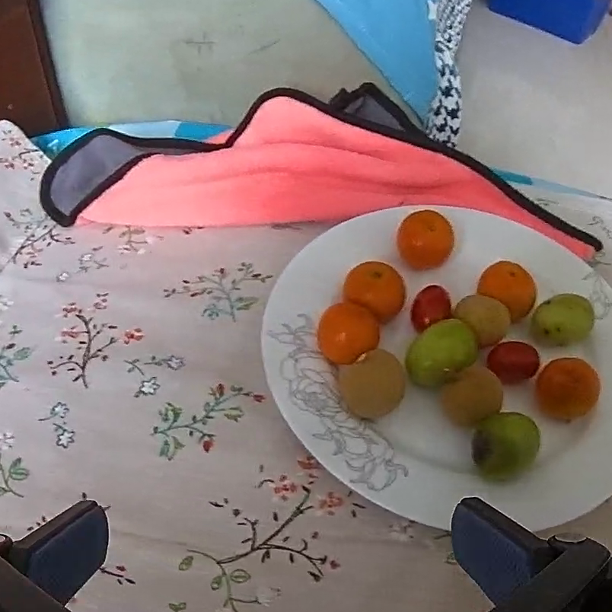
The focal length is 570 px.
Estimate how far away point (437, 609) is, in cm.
21.0
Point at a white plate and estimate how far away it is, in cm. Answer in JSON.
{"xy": [409, 460], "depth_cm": 24.1}
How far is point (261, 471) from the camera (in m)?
0.247
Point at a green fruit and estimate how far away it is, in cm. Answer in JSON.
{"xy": [438, 353], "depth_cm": 25.3}
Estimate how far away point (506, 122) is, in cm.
104.7
